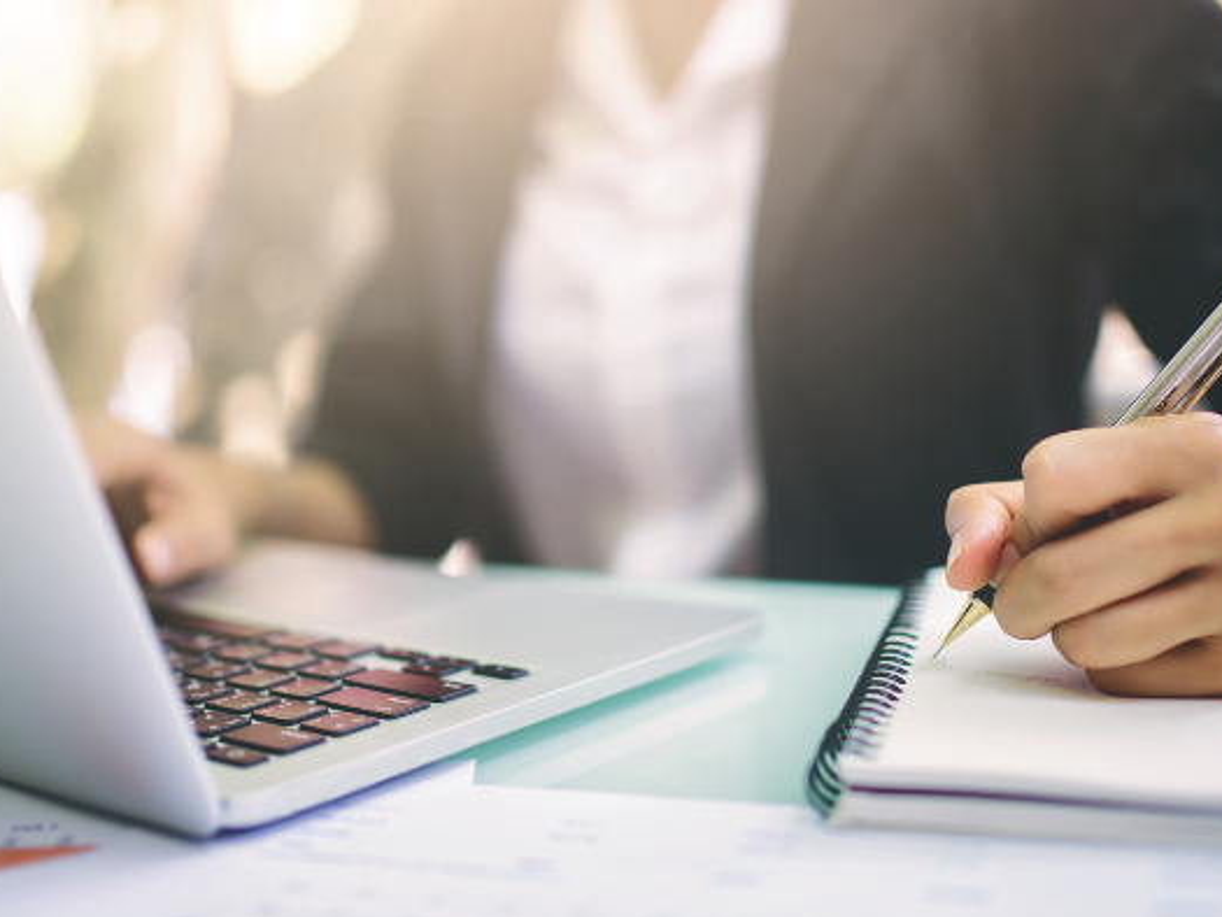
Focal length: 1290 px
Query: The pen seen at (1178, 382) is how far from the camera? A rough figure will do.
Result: 313 mm.
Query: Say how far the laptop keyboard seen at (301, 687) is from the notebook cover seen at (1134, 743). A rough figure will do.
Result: Approximately 205 mm.
